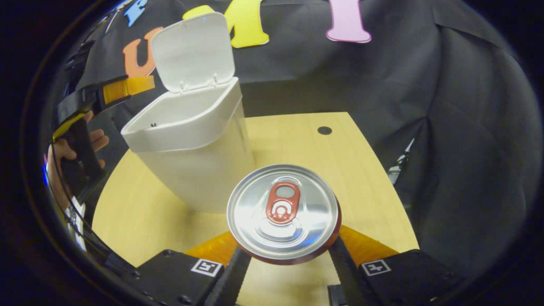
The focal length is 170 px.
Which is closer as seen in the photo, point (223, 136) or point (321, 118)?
point (223, 136)

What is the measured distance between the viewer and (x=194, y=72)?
303mm

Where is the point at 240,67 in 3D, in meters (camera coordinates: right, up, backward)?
(-0.132, 0.369, -0.562)

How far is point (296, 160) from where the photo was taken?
50.1 cm

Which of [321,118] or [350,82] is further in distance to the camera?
[321,118]

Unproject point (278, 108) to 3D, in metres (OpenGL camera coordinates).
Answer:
(0.023, 0.216, -0.692)

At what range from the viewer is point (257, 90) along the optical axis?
62.7 cm

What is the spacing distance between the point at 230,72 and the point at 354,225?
0.464 m

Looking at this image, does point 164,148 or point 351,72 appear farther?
point 351,72

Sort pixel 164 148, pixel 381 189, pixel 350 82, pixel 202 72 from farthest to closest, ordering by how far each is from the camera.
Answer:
pixel 350 82 → pixel 381 189 → pixel 202 72 → pixel 164 148

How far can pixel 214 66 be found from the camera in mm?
295

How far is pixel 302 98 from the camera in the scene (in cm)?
64.7

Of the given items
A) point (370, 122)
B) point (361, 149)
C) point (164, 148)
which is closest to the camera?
point (164, 148)

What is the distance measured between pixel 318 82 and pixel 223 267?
2.202 feet

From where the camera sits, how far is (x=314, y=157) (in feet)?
1.641

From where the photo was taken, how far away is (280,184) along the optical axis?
10.1 centimetres

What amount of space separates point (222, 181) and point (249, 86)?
481 millimetres

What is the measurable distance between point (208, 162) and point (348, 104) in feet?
2.081

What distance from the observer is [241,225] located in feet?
0.304

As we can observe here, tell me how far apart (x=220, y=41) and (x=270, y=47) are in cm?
32.3

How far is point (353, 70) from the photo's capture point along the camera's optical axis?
516 mm

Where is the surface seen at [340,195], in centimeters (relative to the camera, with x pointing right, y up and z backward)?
(16.8, -12.2, -38.6)

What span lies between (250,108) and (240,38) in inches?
13.51
